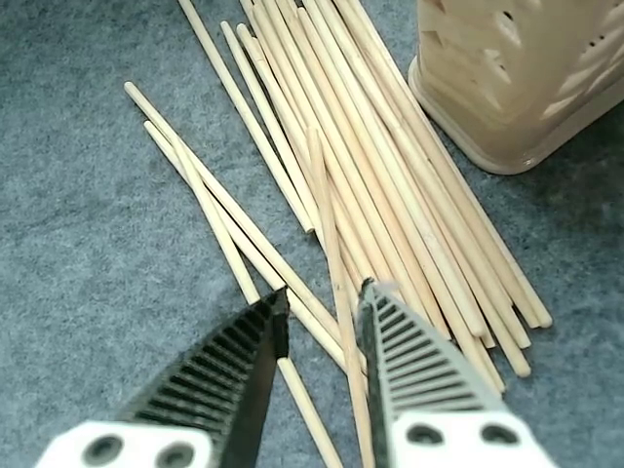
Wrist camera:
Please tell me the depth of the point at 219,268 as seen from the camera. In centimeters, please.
Approximately 20.1cm.

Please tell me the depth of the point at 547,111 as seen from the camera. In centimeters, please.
Approximately 14.3cm.

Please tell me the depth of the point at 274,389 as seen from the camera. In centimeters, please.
Approximately 18.3cm.

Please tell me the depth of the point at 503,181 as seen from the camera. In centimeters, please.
Approximately 18.4cm.

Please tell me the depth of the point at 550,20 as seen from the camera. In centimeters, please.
Approximately 10.3cm.

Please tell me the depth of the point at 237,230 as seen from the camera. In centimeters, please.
Approximately 19.9cm.

